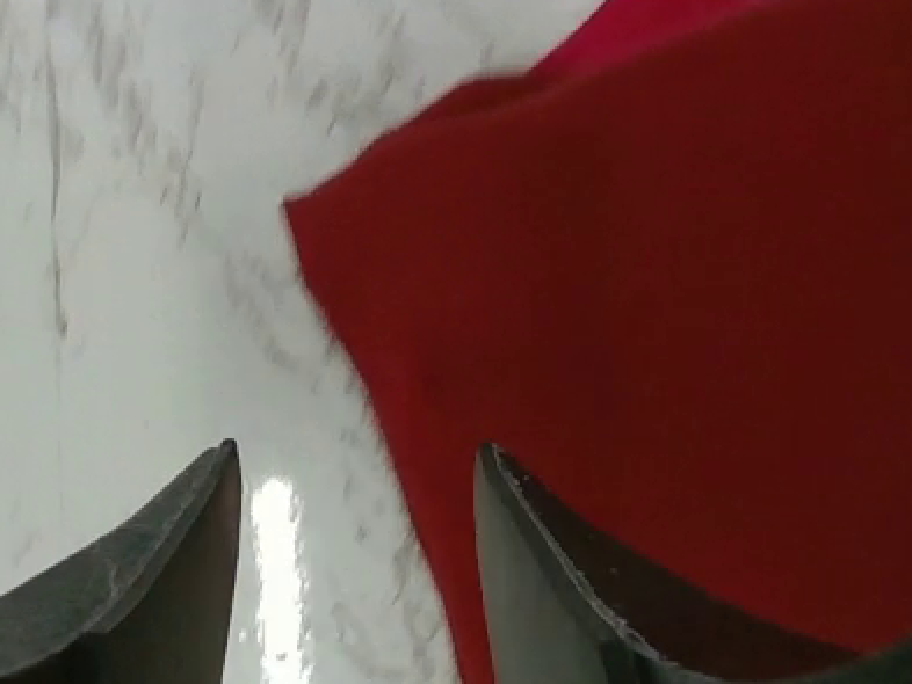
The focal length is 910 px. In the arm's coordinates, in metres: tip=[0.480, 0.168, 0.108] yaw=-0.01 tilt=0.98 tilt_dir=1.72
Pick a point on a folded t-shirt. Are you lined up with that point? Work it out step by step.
Folded t-shirt: pixel (790, 253)
Going straight down, the gripper lands at: (426, 461)
Error right in the picture ≈ 0.083 m
Error up in the picture ≈ 0.046 m
Picture right, in the arm's axes = (cos(yaw), sin(yaw)) = (cos(-0.01), sin(-0.01)) = (1.000, -0.010)
Picture up, in the arm's axes = (-sin(yaw), cos(yaw)) = (0.010, 1.000)
Move = error right × picture right + error up × picture up = 0.083 × (1.000, -0.010) + 0.046 × (0.010, 1.000) = (0.083, 0.045) m
Goal = tip + move = (0.480, 0.168) + (0.083, 0.045) = (0.563, 0.213) m
Length of the move = √(0.083² + 0.045²) = 0.094 m
Lined up (within 0.02 m)? 0.094 ≥ 0.02, so no
